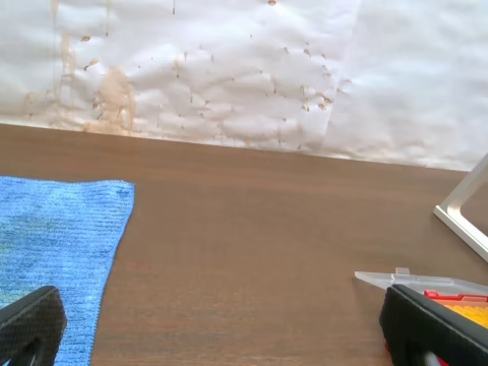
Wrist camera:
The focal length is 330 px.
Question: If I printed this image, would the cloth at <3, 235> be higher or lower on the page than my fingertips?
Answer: higher

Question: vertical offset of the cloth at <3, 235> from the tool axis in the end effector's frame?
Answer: down: 12.5 centimeters

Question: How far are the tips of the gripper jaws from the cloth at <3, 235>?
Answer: 32.8 centimeters

